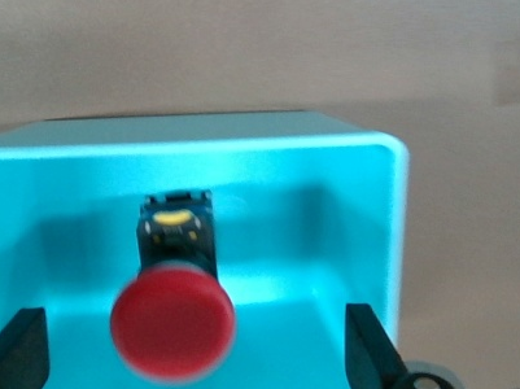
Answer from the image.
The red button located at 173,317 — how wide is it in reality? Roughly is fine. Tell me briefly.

roughly 37 mm

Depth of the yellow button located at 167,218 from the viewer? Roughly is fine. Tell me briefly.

174 mm or so.

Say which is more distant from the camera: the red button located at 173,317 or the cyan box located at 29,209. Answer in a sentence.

The cyan box is the farther one.

